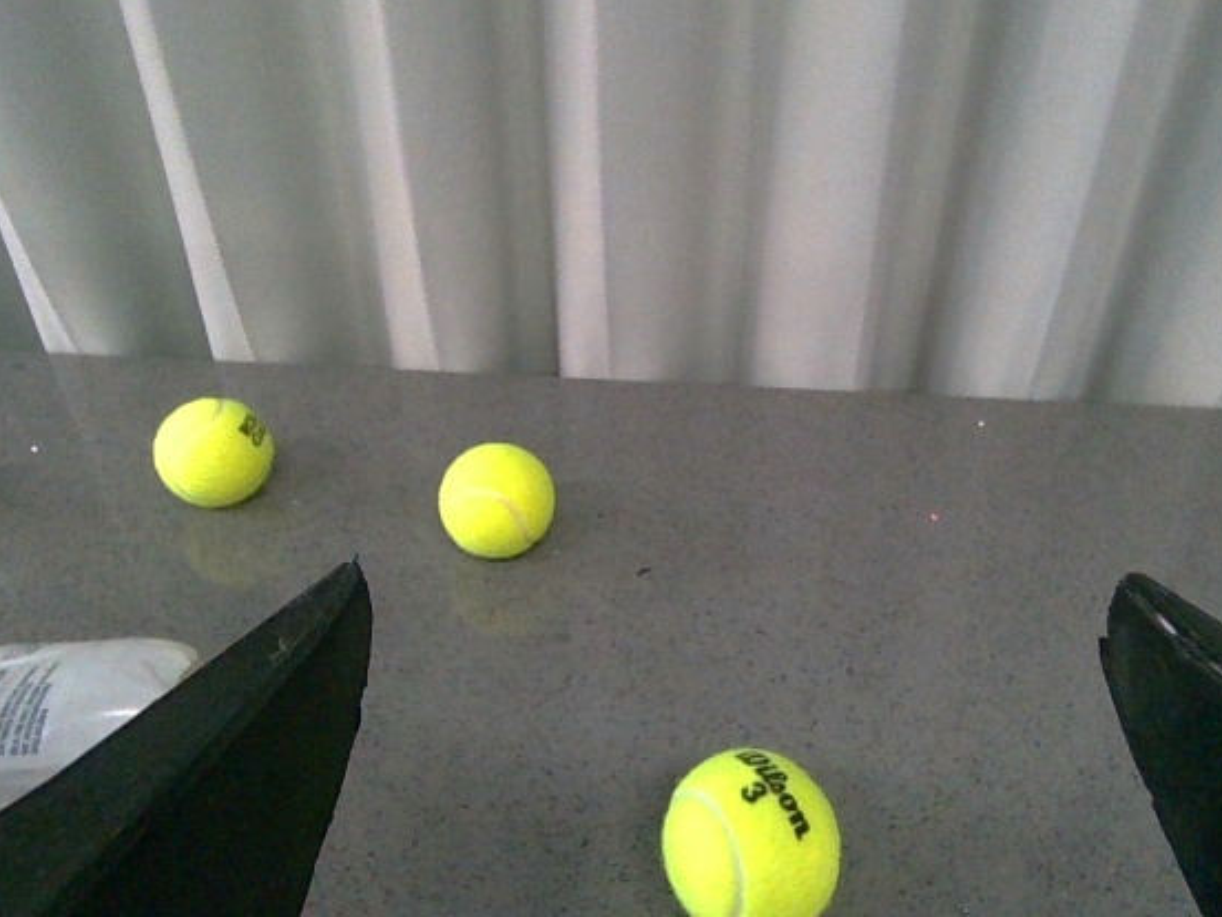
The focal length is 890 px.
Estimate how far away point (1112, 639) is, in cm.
9.8
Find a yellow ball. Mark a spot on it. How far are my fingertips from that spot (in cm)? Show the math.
Where the fingertips would meet: at (720, 594), depth ≈ 10.0 cm
Yellow ball: at (751, 849), depth ≈ 31.4 cm
Forward = object depth − fingertip depth = 31.4 − 10.0 = 21.4 cm
Right of the fingertips ≈ 2.8 cm
Down from the fingertips ≈ 14.0 cm
Straight-line distance = √(forward² + right² + down²) = √(21.4² + 2.8² + 14.0²) = 25.7 cm
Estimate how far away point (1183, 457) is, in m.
0.641
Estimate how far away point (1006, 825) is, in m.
0.385
